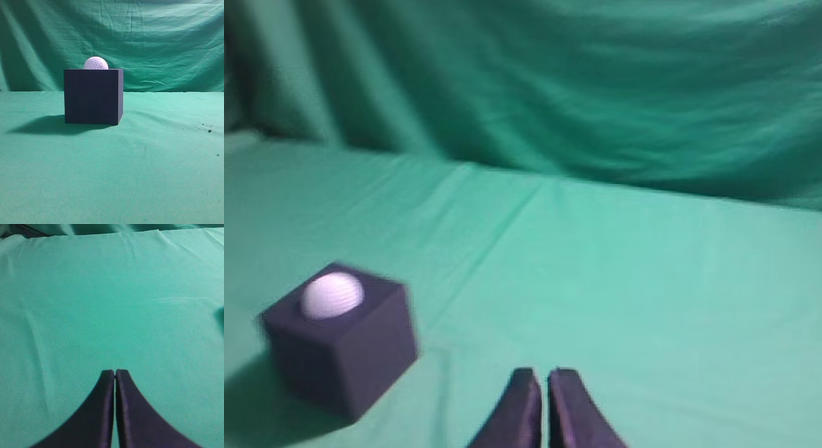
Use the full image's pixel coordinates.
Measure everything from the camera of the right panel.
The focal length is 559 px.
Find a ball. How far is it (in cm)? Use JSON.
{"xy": [331, 297], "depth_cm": 43.1}
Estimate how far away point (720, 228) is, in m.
0.661
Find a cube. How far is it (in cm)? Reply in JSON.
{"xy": [343, 341], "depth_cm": 40.6}
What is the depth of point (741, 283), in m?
0.574
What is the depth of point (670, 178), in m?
0.757
